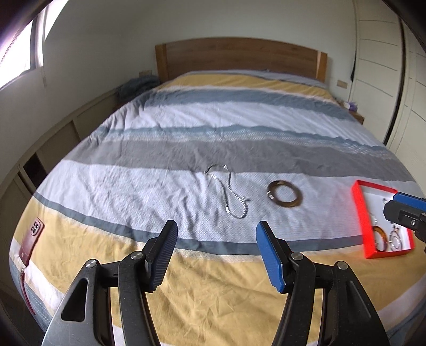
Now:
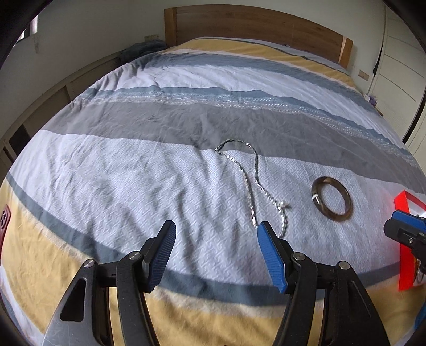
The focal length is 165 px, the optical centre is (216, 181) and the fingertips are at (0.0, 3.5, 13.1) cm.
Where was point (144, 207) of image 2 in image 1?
[163, 207]
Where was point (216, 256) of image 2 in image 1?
[206, 227]
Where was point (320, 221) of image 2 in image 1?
[272, 207]
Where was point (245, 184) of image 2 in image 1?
[222, 190]
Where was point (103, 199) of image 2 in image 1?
[136, 205]
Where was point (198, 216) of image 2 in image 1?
[195, 208]
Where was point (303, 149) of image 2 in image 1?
[263, 165]
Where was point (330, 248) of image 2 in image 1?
[279, 222]
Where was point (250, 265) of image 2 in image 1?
[225, 231]
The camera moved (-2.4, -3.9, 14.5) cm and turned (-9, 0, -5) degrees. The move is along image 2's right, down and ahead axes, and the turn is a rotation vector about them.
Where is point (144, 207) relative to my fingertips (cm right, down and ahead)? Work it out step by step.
Match in image 1: (163, 207)
Lens distortion: small
Without the rotation = (163, 207) rotated by (9, 0, 5) degrees = (163, 176)
Shift in y = 176 - 207 = -31 px
Pixels from centre = 176 - 181 = -5 px
Depth = (focal length * move down - pixels from centre * move ahead) / shift = (165 * (-3.9) - (-5) * 14.5) / (-31) = (-643.5 - (-72.5)) / (-31) = -571 / (-31) = 18.4 cm
Right of the camera ≈ -8.8 cm
Down from the camera ≈ 3.2 cm
From the fingertips = (right, down, depth) - fingertips = (-8.8, 3.2, 18.4) - (0.0, 3.5, 13.1) = (-8.8, -0.3, 5.3) cm
Between the fingers? no
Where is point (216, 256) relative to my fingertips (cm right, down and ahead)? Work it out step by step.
Match in image 1: (206, 227)
Lens distortion: small
Without the rotation = (206, 227) rotated by (9, 0, 5) degrees = (204, 199)
Shift in y = 199 - 256 = -57 px
Pixels from centre = 199 - 181 = 18 px
Depth = (focal length * move down - pixels from centre * move ahead) / shift = (165 * (-3.9) - 18 * 14.5) / (-57) = (-643.5 - 261) / (-57) = -904.5 / (-57) = 15.9 cm
Right of the camera ≈ 0.0 cm
Down from the camera ≈ 7.8 cm
From the fingertips = (right, down, depth) - fingertips = (0.0, 7.8, 15.9) - (0.0, 3.5, 13.1) = (0.0, 4.3, 2.8) cm
Between the fingers? no
